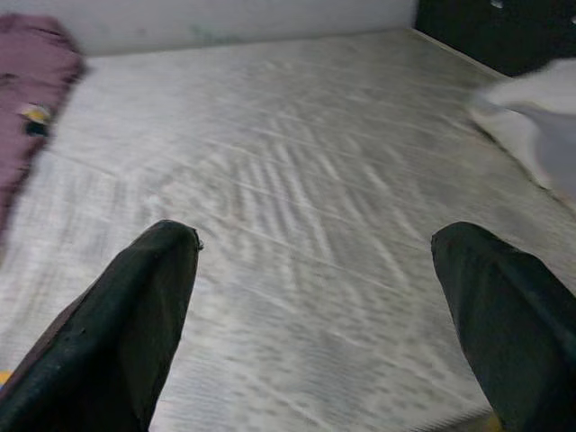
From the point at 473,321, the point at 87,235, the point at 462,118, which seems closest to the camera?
the point at 473,321

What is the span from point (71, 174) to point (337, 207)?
1.702 feet

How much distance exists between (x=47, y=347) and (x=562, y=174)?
0.76m

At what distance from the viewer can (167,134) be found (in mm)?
819

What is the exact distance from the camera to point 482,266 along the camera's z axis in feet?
0.26

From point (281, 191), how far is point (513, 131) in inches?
18.14

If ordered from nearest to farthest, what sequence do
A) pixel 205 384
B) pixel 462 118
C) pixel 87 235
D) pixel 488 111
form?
pixel 205 384 → pixel 87 235 → pixel 488 111 → pixel 462 118

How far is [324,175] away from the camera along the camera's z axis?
690 mm

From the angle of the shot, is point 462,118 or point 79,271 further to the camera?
point 462,118

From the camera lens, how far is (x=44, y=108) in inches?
33.87

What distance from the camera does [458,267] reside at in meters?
0.09

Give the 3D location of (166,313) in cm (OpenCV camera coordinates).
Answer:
(-2.7, 2.2, 7.9)

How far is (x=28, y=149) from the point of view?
747 mm

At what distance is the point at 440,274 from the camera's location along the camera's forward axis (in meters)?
0.10

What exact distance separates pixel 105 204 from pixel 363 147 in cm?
50.7

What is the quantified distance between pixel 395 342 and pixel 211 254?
0.28 m

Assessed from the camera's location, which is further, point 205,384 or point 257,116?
point 257,116

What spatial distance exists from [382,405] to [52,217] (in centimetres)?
58.2

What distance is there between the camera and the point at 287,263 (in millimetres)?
526

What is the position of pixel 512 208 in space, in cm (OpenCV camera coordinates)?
(37.8, -0.8, 61.6)

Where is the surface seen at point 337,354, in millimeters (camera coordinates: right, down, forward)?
(56, 163, 422)

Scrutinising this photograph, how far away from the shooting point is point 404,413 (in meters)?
0.37

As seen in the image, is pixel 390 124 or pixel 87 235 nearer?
pixel 87 235
